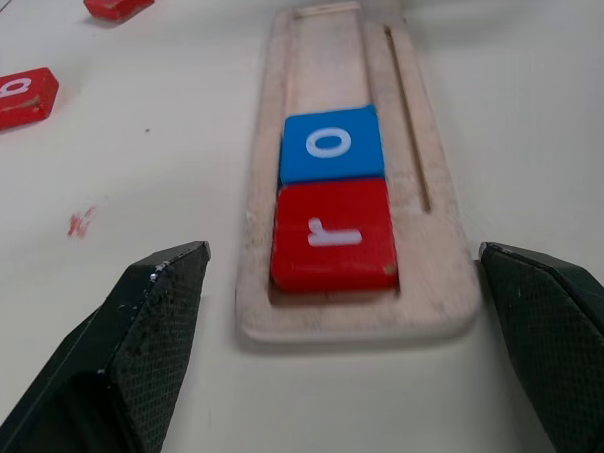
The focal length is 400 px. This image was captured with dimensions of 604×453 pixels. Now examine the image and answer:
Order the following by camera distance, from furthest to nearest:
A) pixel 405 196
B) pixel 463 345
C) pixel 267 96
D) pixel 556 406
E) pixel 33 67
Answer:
pixel 33 67 > pixel 267 96 > pixel 405 196 > pixel 463 345 > pixel 556 406

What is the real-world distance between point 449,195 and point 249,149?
0.068 meters

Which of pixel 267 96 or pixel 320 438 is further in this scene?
pixel 267 96

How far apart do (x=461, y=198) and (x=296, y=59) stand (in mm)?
91

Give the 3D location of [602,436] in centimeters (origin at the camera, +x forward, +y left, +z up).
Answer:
(6.0, -4.7, -3.3)

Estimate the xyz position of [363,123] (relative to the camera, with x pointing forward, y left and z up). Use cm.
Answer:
(12.6, -2.0, 3.3)

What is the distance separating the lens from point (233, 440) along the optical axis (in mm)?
84

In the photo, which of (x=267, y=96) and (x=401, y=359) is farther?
(x=267, y=96)

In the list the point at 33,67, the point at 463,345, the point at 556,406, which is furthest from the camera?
the point at 33,67

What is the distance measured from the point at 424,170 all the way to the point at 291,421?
0.077 metres

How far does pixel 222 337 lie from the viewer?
0.324 feet

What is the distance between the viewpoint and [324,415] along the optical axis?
8.6 cm

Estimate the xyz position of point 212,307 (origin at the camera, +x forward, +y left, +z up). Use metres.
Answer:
(0.104, 0.023, -0.021)

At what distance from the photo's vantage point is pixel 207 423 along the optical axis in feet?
0.286

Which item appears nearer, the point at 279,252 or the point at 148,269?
the point at 148,269

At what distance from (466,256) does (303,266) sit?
42mm

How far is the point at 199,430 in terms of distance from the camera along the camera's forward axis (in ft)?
0.284

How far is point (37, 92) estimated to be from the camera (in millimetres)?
168

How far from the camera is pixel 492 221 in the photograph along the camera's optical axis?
10.9cm

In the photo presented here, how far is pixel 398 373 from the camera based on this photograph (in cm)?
8.9

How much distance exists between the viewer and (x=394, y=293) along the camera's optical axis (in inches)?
3.74

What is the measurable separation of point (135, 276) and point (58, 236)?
2.88 inches
